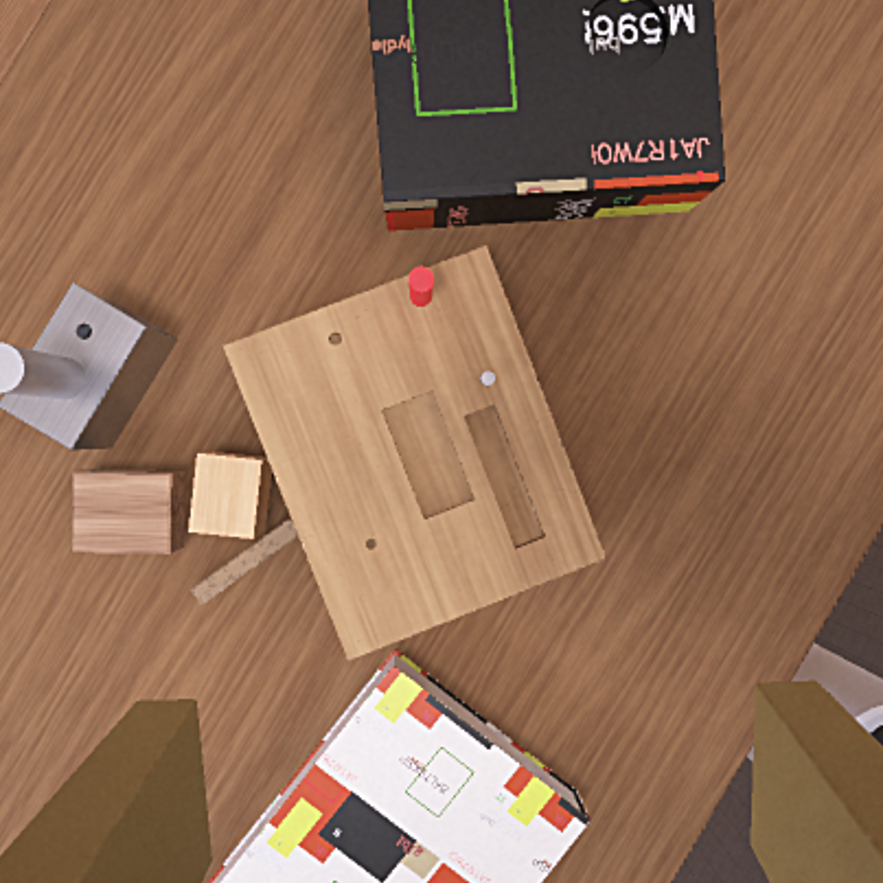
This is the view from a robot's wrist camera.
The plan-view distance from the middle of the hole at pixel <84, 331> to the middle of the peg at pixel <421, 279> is 6 inches.
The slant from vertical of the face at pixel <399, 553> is 90°.
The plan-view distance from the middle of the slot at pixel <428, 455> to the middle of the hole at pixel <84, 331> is 6 inches.
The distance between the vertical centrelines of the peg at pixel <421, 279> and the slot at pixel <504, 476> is 3 inches.
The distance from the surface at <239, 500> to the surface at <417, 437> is 4 inches.
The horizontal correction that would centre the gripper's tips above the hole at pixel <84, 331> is 7 inches.
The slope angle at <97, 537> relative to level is 0°.
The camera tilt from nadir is 2°.
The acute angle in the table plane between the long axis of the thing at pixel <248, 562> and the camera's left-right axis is 36°.
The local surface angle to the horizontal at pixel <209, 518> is 0°.
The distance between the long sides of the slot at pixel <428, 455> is 1 inch.
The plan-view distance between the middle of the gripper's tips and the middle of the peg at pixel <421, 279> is 4 inches.
